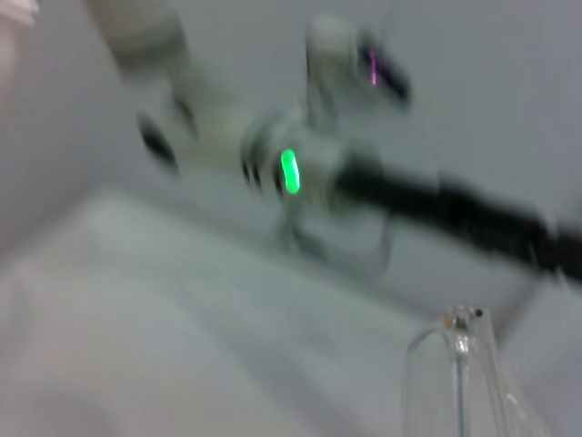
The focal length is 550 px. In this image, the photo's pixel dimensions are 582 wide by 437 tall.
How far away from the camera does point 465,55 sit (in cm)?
67.6

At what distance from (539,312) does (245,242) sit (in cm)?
41.7

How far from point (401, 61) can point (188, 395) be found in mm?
463

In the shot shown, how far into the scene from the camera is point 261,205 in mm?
723

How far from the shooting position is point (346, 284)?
0.775 m

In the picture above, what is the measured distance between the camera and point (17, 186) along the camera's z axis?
710 millimetres

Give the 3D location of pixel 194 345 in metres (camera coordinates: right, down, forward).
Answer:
(-0.091, 0.110, 0.487)

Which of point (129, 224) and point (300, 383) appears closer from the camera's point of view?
point (300, 383)

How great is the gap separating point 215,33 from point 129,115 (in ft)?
0.477

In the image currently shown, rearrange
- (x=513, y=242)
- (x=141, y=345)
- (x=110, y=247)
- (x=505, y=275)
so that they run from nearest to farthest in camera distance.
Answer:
(x=513, y=242) < (x=141, y=345) < (x=110, y=247) < (x=505, y=275)

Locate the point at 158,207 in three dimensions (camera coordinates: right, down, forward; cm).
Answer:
(-18.2, -1.8, 72.6)

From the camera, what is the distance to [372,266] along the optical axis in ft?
2.503

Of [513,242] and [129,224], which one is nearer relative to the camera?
[513,242]

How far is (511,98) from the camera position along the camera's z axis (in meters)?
0.692

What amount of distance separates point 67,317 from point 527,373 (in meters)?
0.590

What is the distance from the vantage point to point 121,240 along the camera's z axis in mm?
612

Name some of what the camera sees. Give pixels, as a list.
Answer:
- glasses [459, 382]

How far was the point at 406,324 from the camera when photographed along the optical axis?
0.770 meters
